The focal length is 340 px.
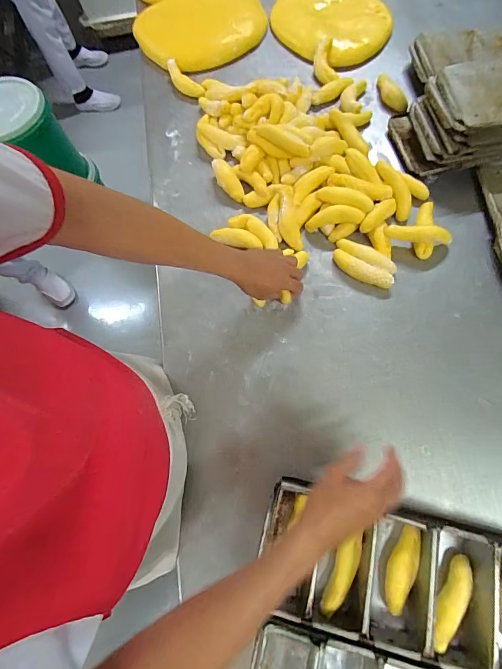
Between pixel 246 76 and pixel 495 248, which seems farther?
pixel 246 76

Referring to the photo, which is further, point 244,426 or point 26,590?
point 244,426

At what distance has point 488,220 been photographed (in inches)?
26.02

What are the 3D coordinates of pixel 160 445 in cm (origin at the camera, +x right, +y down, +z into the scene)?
(-10.3, 13.0, 42.2)

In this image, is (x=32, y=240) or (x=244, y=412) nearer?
(x=32, y=240)

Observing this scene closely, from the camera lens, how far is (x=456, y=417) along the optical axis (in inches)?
22.16

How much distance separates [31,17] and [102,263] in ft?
4.037

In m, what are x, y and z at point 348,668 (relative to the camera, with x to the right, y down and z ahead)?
(0.141, 0.469, 0.483)

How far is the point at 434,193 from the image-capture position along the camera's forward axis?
71.9 cm

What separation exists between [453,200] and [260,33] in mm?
700

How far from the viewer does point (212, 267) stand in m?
0.510

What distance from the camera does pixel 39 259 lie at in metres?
1.625

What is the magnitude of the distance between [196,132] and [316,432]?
70.6cm

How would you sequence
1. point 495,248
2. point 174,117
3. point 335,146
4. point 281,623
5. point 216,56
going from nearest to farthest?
point 281,623 → point 495,248 → point 335,146 → point 174,117 → point 216,56

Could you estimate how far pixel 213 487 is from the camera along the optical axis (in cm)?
58.6

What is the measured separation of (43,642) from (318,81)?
1.068m

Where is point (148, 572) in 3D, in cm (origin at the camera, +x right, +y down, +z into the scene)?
(-13.7, 33.0, 50.5)

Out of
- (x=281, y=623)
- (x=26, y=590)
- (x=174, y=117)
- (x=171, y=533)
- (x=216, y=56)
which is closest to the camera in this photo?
(x=26, y=590)

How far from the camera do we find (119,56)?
2263 mm

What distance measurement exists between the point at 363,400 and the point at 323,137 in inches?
21.49

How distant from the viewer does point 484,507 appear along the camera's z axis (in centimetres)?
51.4

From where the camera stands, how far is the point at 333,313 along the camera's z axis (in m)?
0.641

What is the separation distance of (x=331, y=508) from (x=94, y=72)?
9.339 feet
